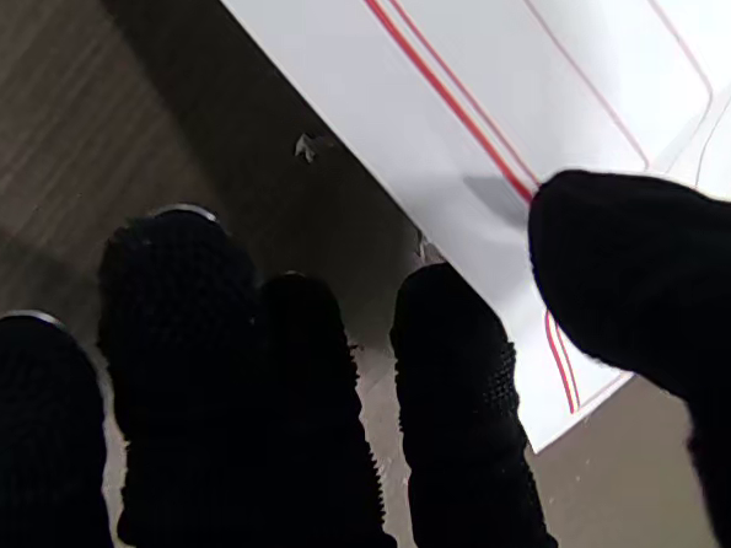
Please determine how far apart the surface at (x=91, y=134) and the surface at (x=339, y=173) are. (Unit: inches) I get 1.8 inches.
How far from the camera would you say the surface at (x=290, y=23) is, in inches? It's about 4.2 inches away.
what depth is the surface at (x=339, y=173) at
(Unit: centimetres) 12.7 centimetres or so.
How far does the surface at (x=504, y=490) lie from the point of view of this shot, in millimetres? I'd say 112 millimetres.
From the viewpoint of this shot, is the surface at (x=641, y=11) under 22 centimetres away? Yes.
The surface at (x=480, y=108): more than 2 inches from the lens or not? Yes.
